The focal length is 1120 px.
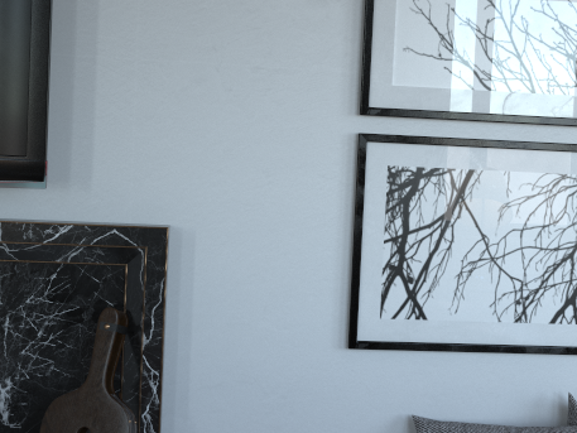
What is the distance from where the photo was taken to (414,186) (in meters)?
2.68

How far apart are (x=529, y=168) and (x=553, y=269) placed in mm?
257

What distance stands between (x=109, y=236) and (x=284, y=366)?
1.72ft

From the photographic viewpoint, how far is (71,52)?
264cm

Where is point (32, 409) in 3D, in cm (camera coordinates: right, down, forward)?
(-59, 45, 268)

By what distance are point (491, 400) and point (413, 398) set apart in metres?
0.20

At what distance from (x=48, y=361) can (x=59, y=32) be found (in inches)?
30.2

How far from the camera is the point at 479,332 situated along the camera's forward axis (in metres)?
2.72

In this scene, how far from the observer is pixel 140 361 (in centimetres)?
263

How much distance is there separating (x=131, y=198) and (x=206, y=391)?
1.63 ft

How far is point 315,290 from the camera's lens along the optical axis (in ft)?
8.91

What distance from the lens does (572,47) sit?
2668 mm

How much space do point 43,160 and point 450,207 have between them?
952 mm

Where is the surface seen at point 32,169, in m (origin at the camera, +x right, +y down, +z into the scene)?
(-0.57, -0.10, 2.54)

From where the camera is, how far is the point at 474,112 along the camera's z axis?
267cm

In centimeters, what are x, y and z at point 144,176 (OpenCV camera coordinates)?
(-34, -10, 267)

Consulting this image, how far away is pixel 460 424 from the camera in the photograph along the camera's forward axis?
106 inches

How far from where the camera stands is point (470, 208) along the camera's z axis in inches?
106
